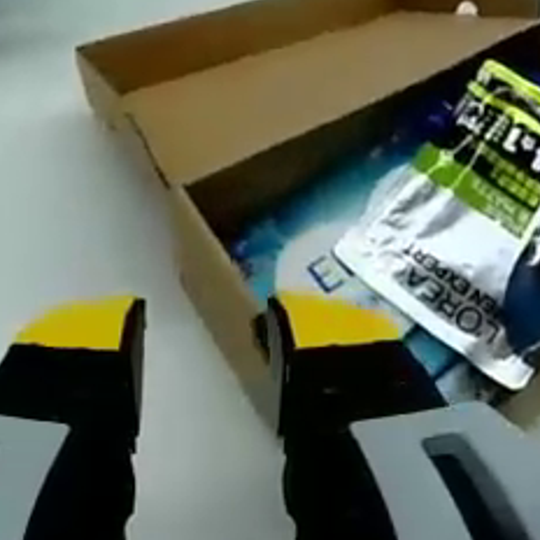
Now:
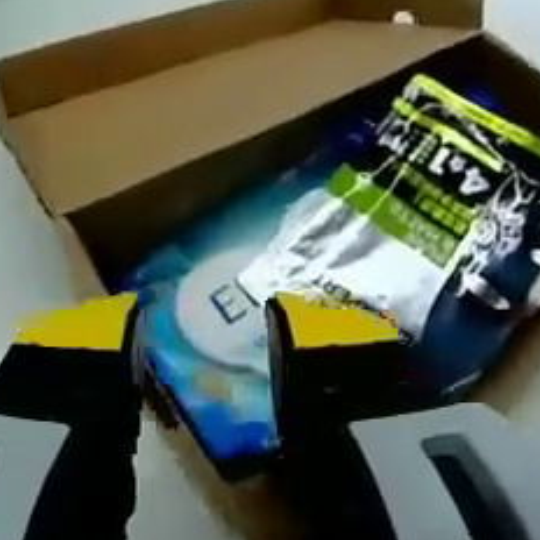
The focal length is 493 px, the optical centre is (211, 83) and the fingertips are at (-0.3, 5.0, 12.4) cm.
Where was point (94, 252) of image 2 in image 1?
[211, 222]
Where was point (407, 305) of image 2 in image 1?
[490, 272]
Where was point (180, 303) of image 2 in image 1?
[279, 275]
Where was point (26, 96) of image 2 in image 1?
[123, 77]
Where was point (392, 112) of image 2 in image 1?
[467, 95]
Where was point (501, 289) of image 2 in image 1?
out of view
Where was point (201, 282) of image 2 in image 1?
[298, 255]
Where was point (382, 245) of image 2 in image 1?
[464, 217]
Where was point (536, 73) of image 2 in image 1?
out of view
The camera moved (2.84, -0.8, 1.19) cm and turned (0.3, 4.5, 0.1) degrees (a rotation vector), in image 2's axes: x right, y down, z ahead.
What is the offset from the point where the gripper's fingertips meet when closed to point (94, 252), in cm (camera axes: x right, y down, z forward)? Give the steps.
In image 1: (211, 222)
Lens distortion: too large to triangulate
Depth ≈ 19.9 cm
Right of the camera ≈ -5.0 cm
Down from the camera ≈ 7.3 cm
Offset = (right, down, depth) - fingertips = (-5.0, 7.3, 19.9) - (-0.3, 5.0, 12.4) = (-4.7, 2.3, 7.5) cm
Between the fingers? no
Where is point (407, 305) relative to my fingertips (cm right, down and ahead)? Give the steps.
In image 1: (490, 272)
Lens distortion: too large to triangulate
Depth ≈ 19.0 cm
Right of the camera ≈ 8.7 cm
Down from the camera ≈ 9.8 cm
Offset = (right, down, depth) - fingertips = (8.7, 9.8, 19.0) - (-0.3, 5.0, 12.4) = (9.0, 4.8, 6.6) cm
Between the fingers? no
